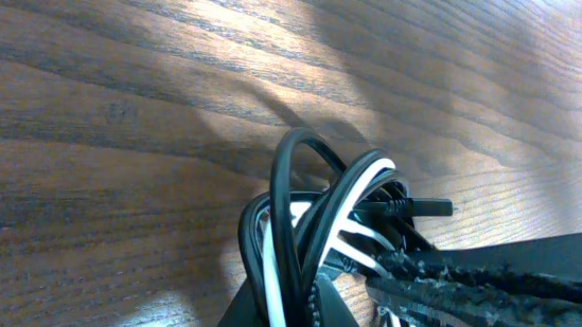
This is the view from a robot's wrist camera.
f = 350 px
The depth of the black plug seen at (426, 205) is 14 centimetres.
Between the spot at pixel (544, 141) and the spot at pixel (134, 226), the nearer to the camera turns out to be the spot at pixel (134, 226).
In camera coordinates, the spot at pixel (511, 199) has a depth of 24 centimetres.
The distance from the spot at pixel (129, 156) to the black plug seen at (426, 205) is 11 centimetres.
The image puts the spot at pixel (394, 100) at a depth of 16 centimetres.
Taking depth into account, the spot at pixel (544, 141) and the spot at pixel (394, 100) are 20 centimetres apart.
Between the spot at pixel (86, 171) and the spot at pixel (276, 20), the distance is 8 centimetres.
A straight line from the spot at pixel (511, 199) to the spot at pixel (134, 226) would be 25 centimetres long.
